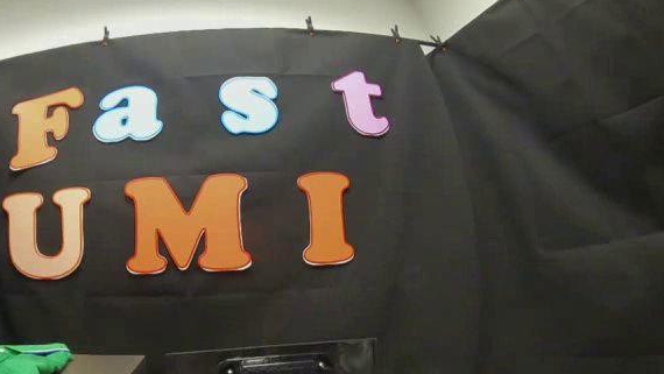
Okay, the spot at <92, 5> versus the spot at <16, 159>: which one's closer to the camera? Format: JSON
Answer:
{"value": "spot at <16, 159>"}
From this vantage point, how far off is the spot at <147, 254>? Give it in centimetres. Format: JSON
Answer:
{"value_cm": 104.3}
Please compute the straight-line distance between the spot at <430, 302> and the spot at <22, 115>. Give it in centimetres. Format: JSON
Answer:
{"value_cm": 166.9}
Please verify whether the lens is less than 54 centimeters from the spot at <22, 115>. Format: JSON
Answer:
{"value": false}
How far from the camera would you say the spot at <430, 302> is? Give it in centimetres. Format: JSON
Answer:
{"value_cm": 124.0}
Let me know the depth of the spot at <136, 73>. Give it in centimetres. Format: JSON
Answer:
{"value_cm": 124.2}
